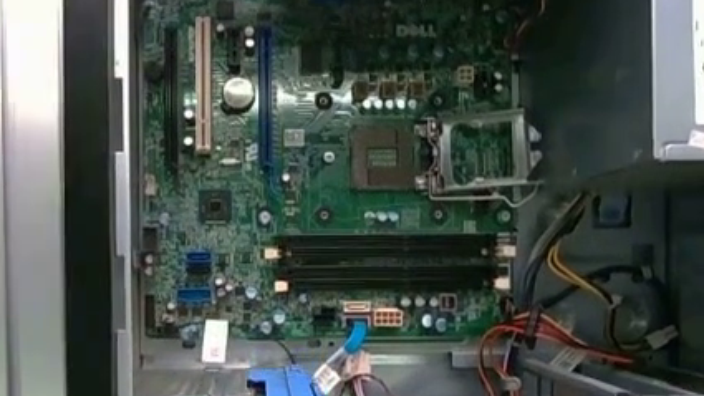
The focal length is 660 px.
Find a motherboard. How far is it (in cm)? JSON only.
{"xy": [337, 149], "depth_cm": 42.9}
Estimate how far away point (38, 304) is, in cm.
45.1
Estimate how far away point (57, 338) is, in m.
0.45
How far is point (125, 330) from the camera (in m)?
0.28
